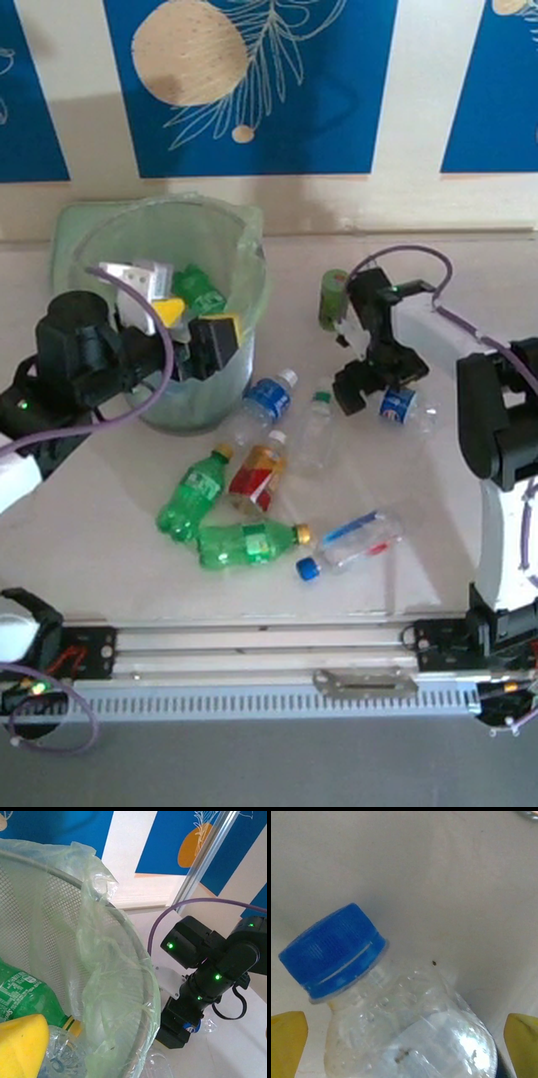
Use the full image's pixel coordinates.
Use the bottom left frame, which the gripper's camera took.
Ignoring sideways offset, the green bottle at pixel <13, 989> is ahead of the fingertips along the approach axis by 4.5 inches.
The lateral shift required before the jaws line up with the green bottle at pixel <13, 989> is 5.8 inches to the left.
